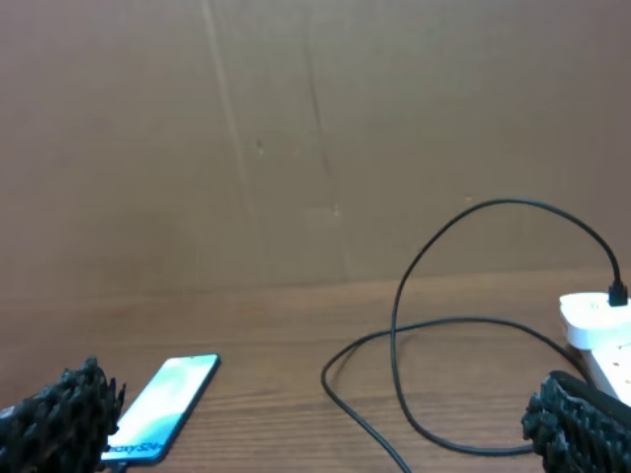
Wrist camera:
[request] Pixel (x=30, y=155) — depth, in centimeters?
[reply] Close to 76.4 centimeters.
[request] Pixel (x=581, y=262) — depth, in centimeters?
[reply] Close to 57.2 centimeters.
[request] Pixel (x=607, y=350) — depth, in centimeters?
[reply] Close to 37.0 centimeters.
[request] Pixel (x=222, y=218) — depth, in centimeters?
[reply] Close to 70.1 centimeters.
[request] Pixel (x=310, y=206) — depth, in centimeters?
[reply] Close to 65.3 centimeters.
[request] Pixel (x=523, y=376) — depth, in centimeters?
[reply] Close to 39.9 centimeters.
